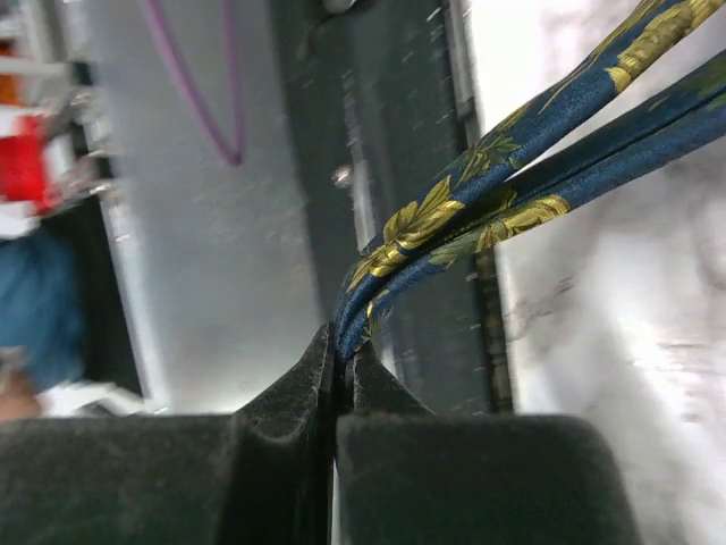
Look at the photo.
Input: Please tell me the depth of the surface at column 264, row 235 as seen from the camera. A rough figure will do.
Output: 34 centimeters
Input: Please tell me the depth of the surface at column 556, row 203 as seen from the camera. A rough figure will do.
Output: 10 centimeters
Input: Please tell me the depth of the surface at column 89, row 335 as seen from the camera. A rough figure will do.
Output: 87 centimeters
Input: Please tell me the depth of the surface at column 483, row 233 as seen from the camera. A rough figure will do.
Output: 10 centimeters
Input: Please tell me the depth of the surface at column 359, row 201 as seen from the camera. A rough figure will do.
Output: 26 centimeters
Input: Please tell me the depth of the surface at column 607, row 288 as seen from the camera. A rough figure will do.
Output: 17 centimeters
